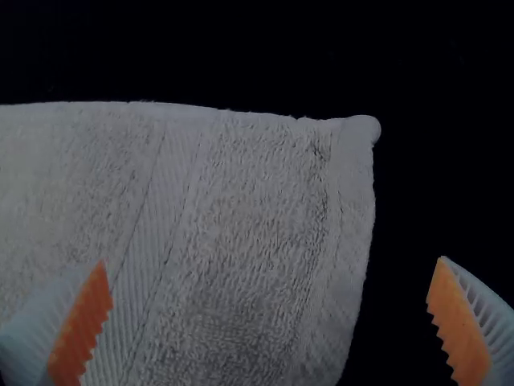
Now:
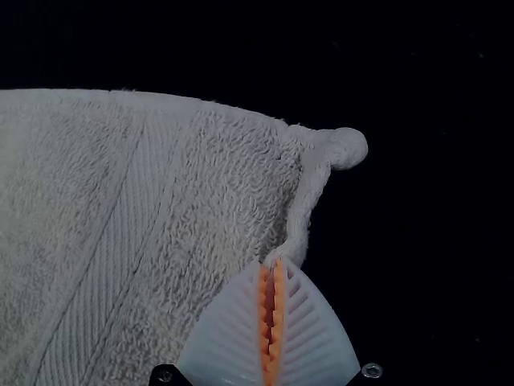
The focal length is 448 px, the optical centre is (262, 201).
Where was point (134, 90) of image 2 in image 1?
[153, 101]
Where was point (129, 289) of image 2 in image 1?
[162, 278]
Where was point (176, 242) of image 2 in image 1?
[203, 232]
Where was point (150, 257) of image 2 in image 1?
[179, 248]
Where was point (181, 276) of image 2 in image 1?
[210, 261]
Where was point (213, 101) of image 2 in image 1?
[228, 110]
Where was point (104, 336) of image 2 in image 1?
[142, 323]
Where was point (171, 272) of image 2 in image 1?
[201, 259]
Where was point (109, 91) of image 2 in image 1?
[128, 102]
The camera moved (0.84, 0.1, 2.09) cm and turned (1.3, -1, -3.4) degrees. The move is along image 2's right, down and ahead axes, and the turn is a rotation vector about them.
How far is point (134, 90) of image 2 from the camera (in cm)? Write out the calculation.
Match in image 1: (153, 101)
Lens distortion: too large to triangulate
Estimated depth ≈ 15.9 cm
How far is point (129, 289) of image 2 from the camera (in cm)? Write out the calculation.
Match in image 1: (162, 278)
Lens distortion: too large to triangulate
Estimated depth ≈ 13.1 cm
